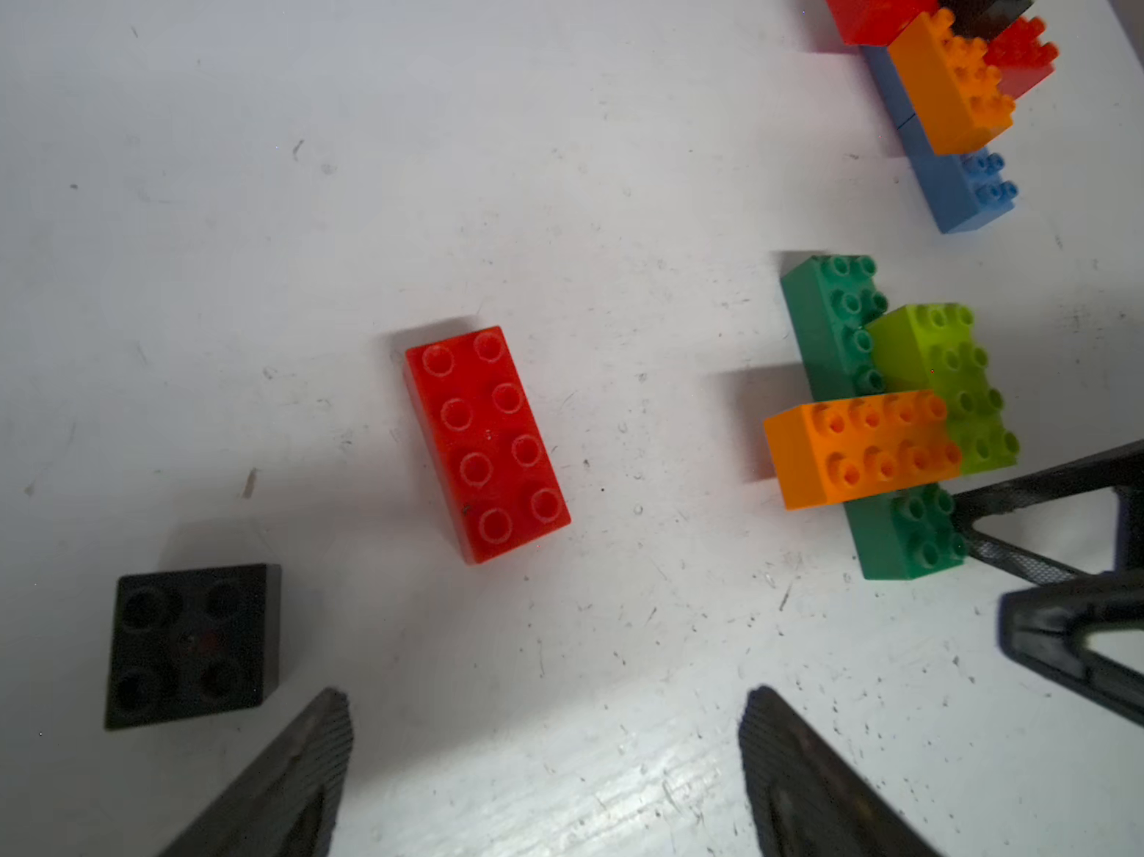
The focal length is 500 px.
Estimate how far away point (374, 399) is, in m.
0.16
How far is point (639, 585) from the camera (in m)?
0.17
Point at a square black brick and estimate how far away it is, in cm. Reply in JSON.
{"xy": [196, 625], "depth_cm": 11.8}
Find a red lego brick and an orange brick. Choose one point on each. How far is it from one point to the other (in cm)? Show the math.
Red lego brick: pixel (499, 484), depth: about 14.6 cm
Orange brick: pixel (857, 447), depth: about 16.6 cm
Difference in the image plane: about 11.8 cm
Depth difference = 16.6 - 14.6 = 2.0 cm
Total distance = sqrt(difference in the image plane^2 + depth difference^2) = sqrt(11.8^2 + 2.0^2) = 12.0 cm
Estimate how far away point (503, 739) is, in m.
0.15
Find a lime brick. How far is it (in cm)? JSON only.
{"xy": [925, 350], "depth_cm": 18.6}
